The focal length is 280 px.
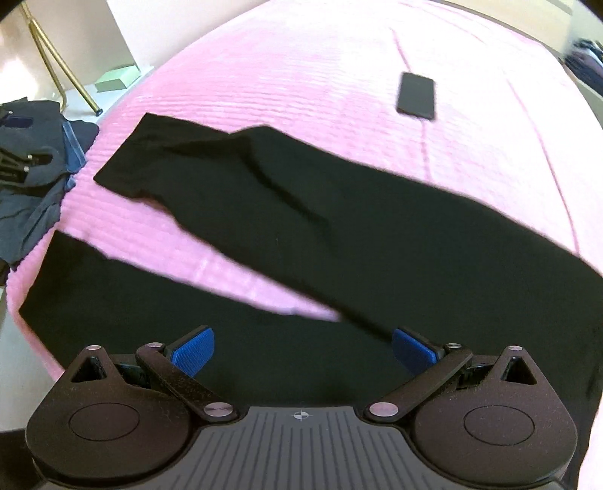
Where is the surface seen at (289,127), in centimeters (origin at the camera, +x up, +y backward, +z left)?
(23.3, -46.1, 1.2)

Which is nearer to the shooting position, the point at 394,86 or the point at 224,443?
the point at 224,443

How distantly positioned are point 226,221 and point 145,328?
190 mm

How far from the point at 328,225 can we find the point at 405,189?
13.0cm

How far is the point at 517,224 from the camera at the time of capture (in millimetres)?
335

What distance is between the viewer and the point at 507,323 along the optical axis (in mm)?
282

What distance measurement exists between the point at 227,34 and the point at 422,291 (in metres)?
0.965

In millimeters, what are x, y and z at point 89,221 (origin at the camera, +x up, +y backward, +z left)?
(74, -439, 405)

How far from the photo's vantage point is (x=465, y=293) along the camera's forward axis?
308mm

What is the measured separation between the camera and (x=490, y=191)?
37.4 centimetres

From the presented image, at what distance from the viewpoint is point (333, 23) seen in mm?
657

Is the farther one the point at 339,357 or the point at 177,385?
the point at 339,357

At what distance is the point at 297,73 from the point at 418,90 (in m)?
0.271

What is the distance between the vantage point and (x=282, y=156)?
414 mm

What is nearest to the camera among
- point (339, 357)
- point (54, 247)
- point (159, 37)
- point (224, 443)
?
point (224, 443)

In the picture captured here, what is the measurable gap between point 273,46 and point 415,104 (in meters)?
0.438

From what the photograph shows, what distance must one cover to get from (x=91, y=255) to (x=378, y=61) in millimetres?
748

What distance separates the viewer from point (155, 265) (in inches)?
14.90

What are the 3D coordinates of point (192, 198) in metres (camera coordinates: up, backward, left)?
(0.094, -0.412, 0.162)

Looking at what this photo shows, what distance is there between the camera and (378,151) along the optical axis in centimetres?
42.2

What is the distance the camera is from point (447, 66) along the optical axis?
52.5 centimetres

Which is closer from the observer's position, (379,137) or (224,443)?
(224,443)

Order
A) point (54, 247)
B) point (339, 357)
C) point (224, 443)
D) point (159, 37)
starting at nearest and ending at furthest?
point (224, 443), point (339, 357), point (54, 247), point (159, 37)
